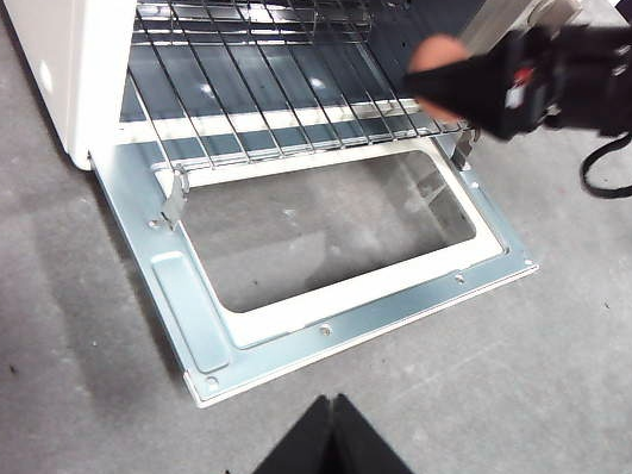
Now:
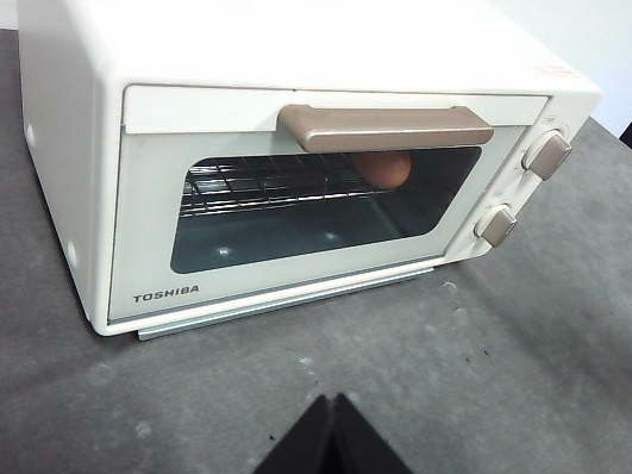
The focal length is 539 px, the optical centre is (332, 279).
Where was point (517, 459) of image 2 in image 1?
[480, 315]
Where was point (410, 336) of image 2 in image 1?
[391, 195]
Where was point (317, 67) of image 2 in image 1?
out of view
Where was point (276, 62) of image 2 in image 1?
out of view
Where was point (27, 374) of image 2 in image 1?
[4, 204]
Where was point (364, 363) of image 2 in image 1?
[346, 219]
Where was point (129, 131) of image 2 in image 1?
out of view
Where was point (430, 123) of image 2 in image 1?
out of view
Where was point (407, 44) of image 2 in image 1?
out of view
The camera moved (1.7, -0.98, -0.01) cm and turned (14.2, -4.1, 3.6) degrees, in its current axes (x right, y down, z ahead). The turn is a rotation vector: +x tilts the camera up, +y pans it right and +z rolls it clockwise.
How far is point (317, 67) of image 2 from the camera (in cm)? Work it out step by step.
Match in image 1: out of view, so can't triangulate
Estimated depth ≈ 27.7 cm
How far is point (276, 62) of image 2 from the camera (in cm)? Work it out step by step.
Match in image 1: out of view, so can't triangulate
Estimated depth ≈ 26.6 cm
